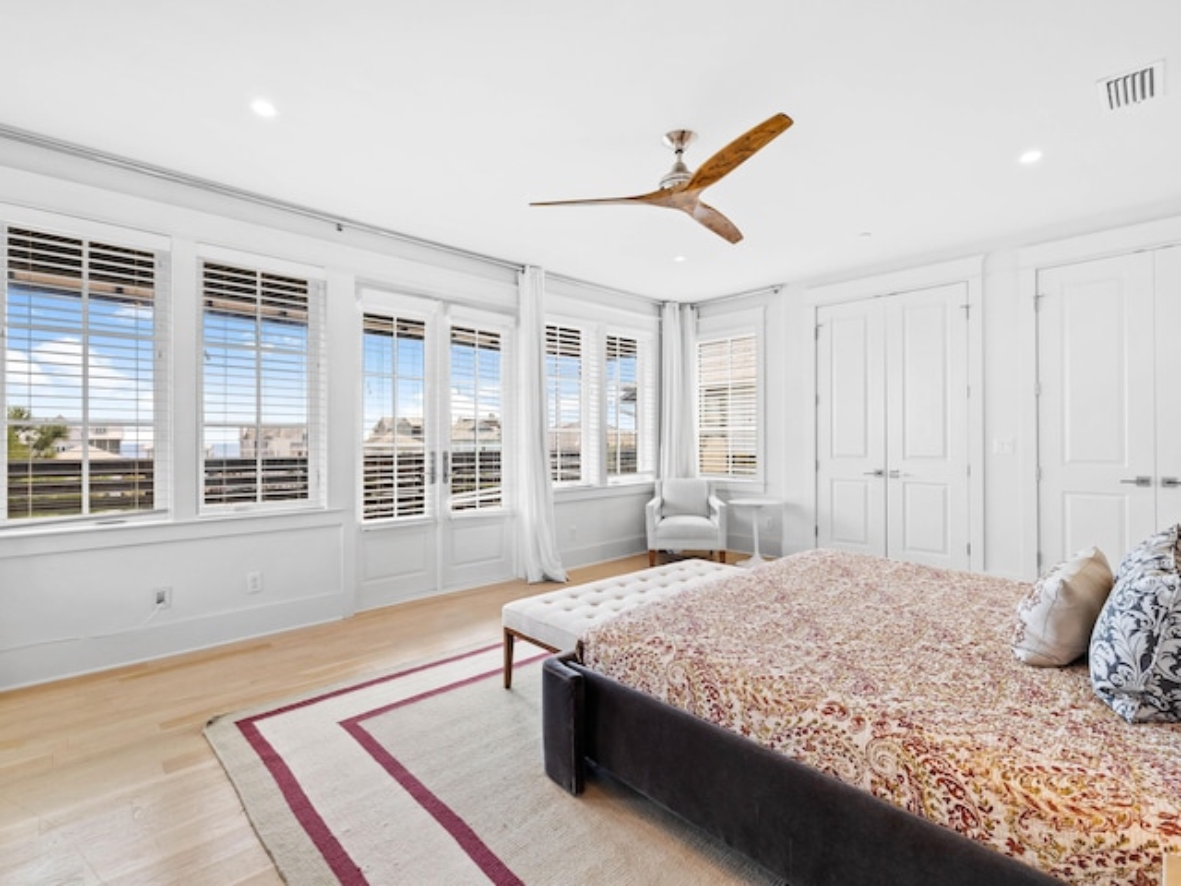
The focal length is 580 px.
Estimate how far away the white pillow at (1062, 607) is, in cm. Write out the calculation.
Edges: (1087, 548), (1040, 668)
Physical size ~ 36.0 cm
Size in pixels = sqrt((1087 - 1040)**2 + (668 - 548)**2) = 129 px
Depth = focal length * physical size / size in pixels = 580 * 36.0 / 129 = 161.9 cm
